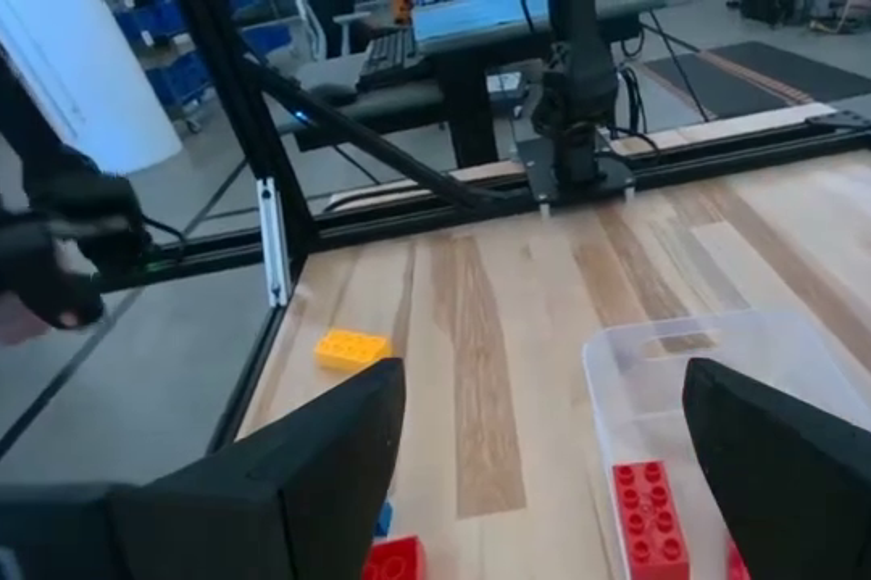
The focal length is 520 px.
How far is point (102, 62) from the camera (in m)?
3.394
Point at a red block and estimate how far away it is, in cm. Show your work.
Position in the image: (654, 538)
Endpoints: (623, 527), (677, 517)
Size in the image = sqrt((677 - 623)^2 + (527 - 517)^2) = 55 px
Real size ≈ 3.1 cm
Distance = focal length * real size / size in the image = 520 * 3.1 / 55 = 29.3 cm
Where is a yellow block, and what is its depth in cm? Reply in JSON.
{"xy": [349, 348], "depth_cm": 46.6}
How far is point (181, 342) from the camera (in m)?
2.067
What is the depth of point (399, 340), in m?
0.497
